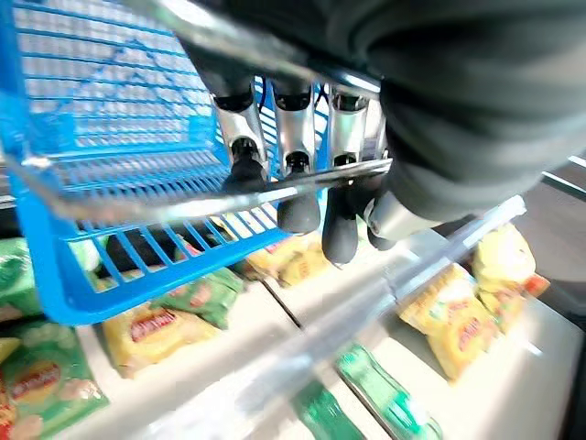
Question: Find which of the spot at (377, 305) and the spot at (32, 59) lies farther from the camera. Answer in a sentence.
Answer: I'd go with the spot at (377, 305).

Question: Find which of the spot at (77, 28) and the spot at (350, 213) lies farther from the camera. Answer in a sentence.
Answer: I'd go with the spot at (77, 28).

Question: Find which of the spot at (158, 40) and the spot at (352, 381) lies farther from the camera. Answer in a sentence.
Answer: I'd go with the spot at (352, 381).

